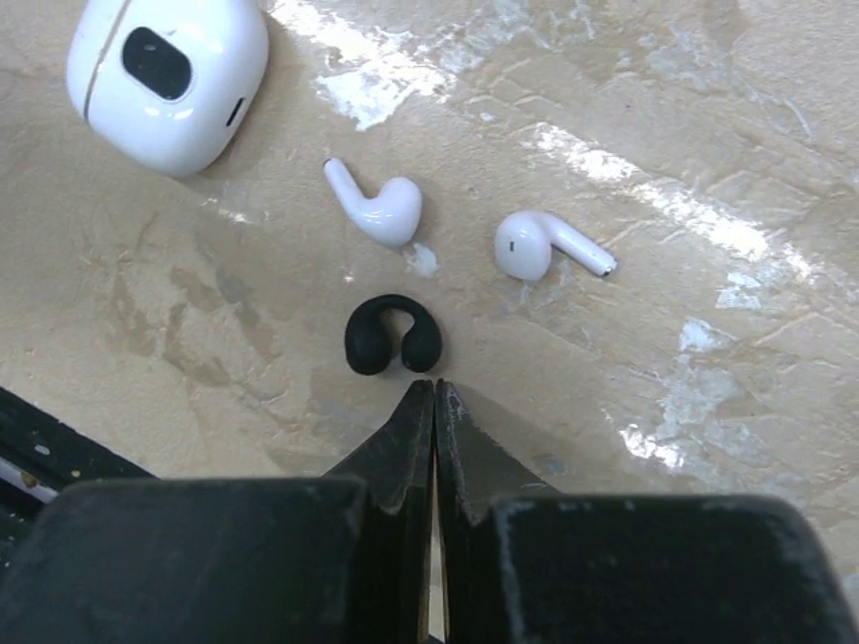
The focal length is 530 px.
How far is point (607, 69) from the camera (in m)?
0.133
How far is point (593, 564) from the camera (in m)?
0.031
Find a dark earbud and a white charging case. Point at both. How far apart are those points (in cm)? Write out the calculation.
Dark earbud: at (368, 341), depth ≈ 14.8 cm
White charging case: at (163, 73), depth ≈ 12.9 cm
Offset across the image ≈ 8.2 cm
Depth offset = 14.8 − 12.9 = 1.9 cm
Distance = √(offset across the image² + depth offset²) = √(8.2² + 1.9²) = 8.4 cm
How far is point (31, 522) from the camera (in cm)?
18.9
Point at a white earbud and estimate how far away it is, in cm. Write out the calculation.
Pixel: (389, 218)
Opposite edges: (336, 195), (419, 218)
Span in the image = √((419 − 336)² + (218 − 195)²) = 86 px
Actual span ≈ 2.3 cm
Depth = focal length × actual span / span in the image = 530 × 2.3 / 86 = 14.2 cm
